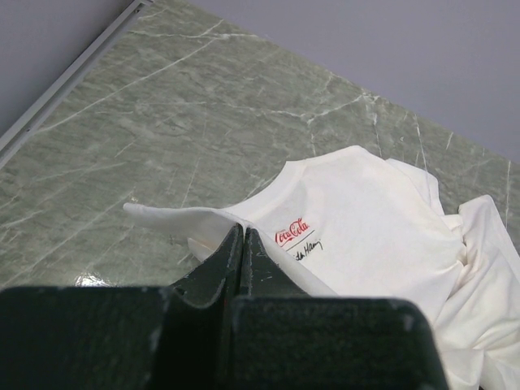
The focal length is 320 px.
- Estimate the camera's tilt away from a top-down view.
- 34°.
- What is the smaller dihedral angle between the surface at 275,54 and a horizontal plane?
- 0°.
